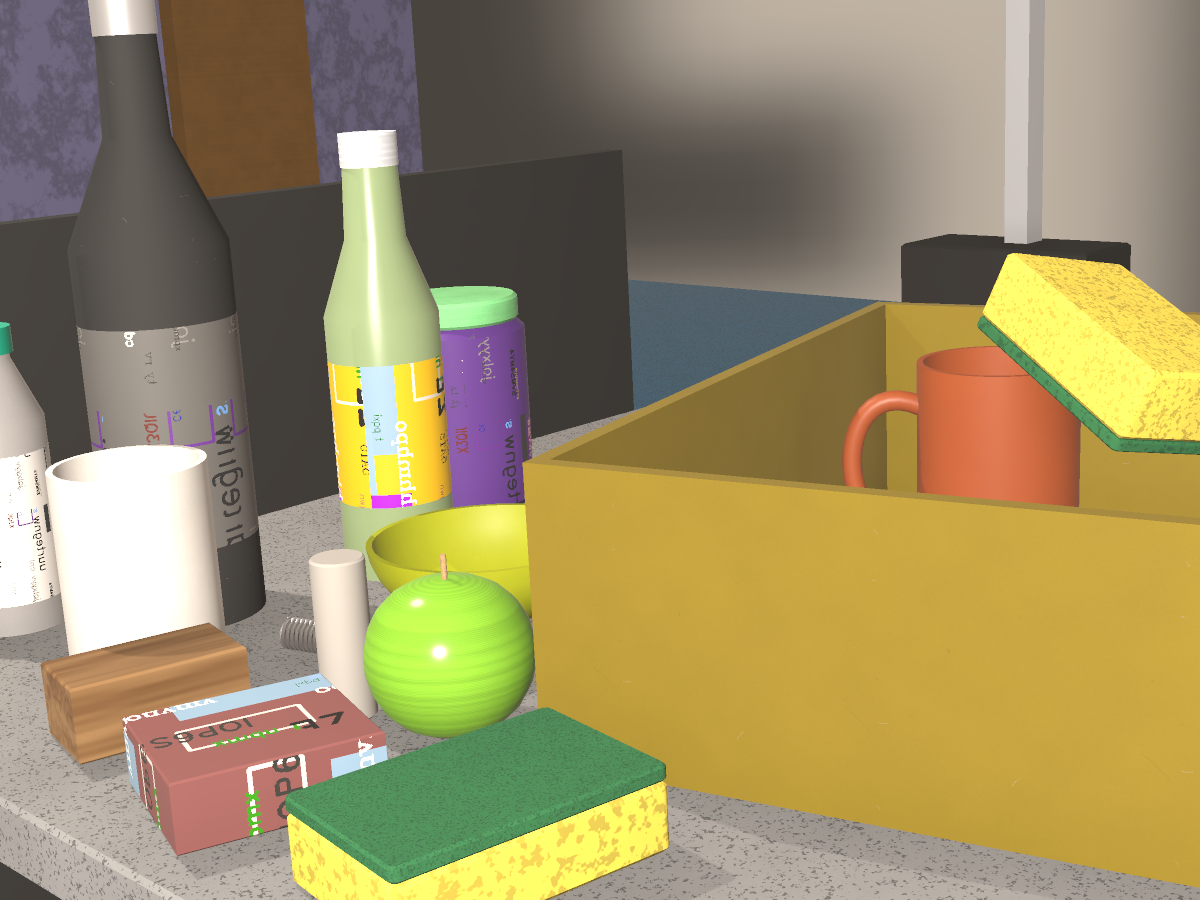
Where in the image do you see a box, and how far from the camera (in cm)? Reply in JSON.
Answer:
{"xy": [244, 757], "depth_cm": 60.1}

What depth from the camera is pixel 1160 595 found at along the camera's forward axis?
51.7 cm

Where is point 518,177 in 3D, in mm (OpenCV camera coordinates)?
(-70, -234, 1438)

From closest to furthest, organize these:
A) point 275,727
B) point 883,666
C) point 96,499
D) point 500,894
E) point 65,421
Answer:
point 500,894
point 883,666
point 275,727
point 96,499
point 65,421

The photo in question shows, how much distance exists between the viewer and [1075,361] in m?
0.735

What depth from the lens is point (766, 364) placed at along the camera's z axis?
79.5 centimetres

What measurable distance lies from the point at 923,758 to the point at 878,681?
30mm

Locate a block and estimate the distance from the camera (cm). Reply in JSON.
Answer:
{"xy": [136, 684], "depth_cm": 67.6}

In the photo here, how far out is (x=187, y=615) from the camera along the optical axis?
0.734m

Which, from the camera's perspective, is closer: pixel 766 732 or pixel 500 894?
pixel 500 894

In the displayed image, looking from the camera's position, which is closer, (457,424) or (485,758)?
(485,758)

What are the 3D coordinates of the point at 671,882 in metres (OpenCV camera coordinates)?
(0.024, 0.143, 0.554)

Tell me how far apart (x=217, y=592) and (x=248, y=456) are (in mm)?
99

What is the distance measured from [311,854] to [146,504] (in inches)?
8.76

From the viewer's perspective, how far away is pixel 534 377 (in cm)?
148.3

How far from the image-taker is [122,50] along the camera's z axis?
0.774 meters

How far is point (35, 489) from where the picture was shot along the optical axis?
82.0cm

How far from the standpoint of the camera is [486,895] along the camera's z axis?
0.527 meters

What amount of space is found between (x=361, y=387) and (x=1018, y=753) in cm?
42.2
